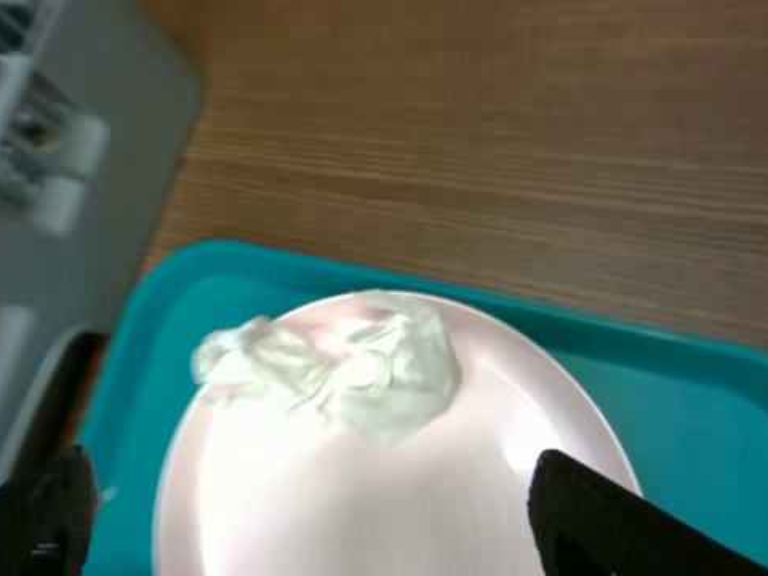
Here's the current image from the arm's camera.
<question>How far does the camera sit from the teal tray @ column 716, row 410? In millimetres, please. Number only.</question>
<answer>204</answer>
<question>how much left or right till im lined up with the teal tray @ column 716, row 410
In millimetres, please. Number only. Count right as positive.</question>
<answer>160</answer>
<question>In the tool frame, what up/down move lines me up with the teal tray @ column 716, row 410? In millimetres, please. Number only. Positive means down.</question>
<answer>58</answer>
